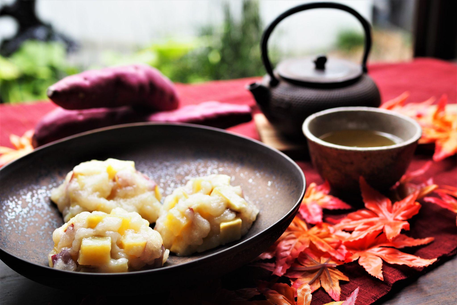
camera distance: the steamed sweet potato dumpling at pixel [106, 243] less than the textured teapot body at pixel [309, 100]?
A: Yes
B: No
A
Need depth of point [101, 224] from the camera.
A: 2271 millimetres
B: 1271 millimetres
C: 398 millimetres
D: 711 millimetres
C
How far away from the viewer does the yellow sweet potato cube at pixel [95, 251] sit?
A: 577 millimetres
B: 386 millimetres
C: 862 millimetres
B
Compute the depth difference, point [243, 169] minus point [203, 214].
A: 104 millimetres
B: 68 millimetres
B
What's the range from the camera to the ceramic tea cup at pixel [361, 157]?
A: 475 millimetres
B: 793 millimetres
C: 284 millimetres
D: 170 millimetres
A
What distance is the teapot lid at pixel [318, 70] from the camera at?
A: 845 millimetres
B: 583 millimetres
B
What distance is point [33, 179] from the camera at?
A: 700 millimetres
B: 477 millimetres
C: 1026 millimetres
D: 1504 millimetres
B
